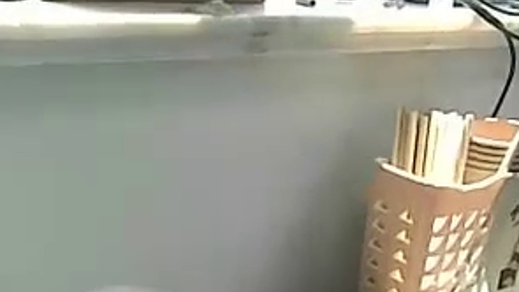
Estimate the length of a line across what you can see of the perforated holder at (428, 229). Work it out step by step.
Physical size: about 9.1 cm
Edges: (363, 261), (480, 276)
Apparent size = sqrt((480 - 363)^2 + (276 - 261)^2) = 118 px
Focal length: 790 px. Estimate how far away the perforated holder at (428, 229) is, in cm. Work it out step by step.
Distance = focal length * physical size / apparent size = 790 * 9.1 / 118 = 60.9 cm
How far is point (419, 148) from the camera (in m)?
0.62
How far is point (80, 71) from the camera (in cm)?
51.0
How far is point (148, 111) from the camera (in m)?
0.55
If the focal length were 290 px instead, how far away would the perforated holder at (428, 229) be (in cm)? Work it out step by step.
Distance = focal length * physical size / apparent size = 290 * 9.1 / 118 = 22.4 cm
